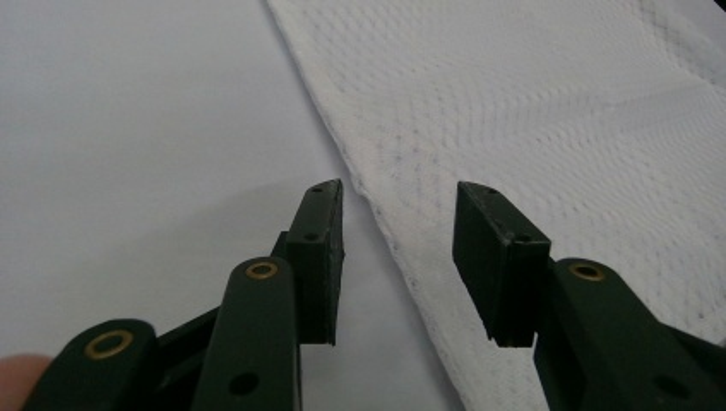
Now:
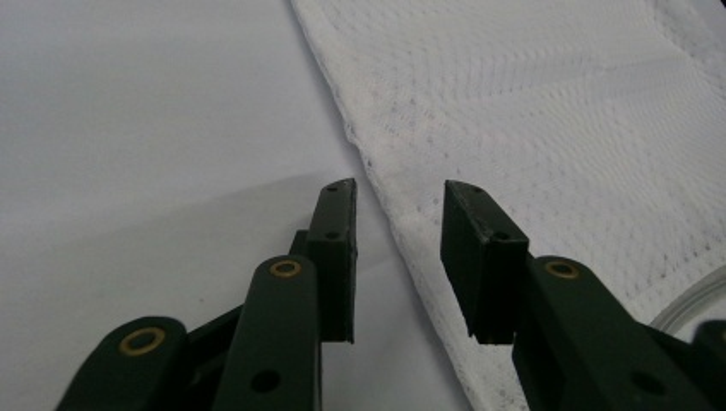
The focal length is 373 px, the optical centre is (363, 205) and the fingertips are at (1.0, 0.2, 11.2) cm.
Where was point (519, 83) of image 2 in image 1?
[523, 125]
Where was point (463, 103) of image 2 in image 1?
[465, 149]
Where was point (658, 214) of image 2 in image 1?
[686, 249]
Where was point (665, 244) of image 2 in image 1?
[698, 281]
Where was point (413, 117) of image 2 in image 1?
[417, 164]
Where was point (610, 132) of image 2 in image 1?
[624, 167]
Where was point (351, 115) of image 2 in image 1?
[358, 168]
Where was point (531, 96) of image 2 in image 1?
[536, 138]
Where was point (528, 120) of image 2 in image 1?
[533, 161]
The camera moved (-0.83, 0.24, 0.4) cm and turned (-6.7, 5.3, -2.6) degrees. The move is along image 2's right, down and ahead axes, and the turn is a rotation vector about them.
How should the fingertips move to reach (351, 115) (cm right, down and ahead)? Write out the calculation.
Same point in image 1: (358, 168)
Lens distortion: small
Corrected for the turn = (358, 168) rotated by (6.7, -5.3, 2.6) degrees = (326, 122)
Shift in x = 326 − 351 = -25 px
Pixels from centre = 326 − 363 = -37 px
Depth = (focal length × move right − pixels from centre × move ahead) / shift = (373 × (-0.83) − (-37) × 0.4) / (-25) = (-309.59 − (-14.8)) / (-25) = -294.79 / (-25) = 11.8 cm
Right of the camera = (x − centre x) × depth / focal length = (351 − 363) × 11.8 / 373 = -0.4 cm
Down from the camera = (y − centre y) × depth / focal length = (115 − 205) × 11.8 / 373 = -2.8 cm
From the fingertips = (right, down, depth) − fingertips = (-0.4, -2.8, 11.8) − (1.0, 0.2, 11.2) = (-1.4, -3.0, 0.6) cm
Between the fingers? no
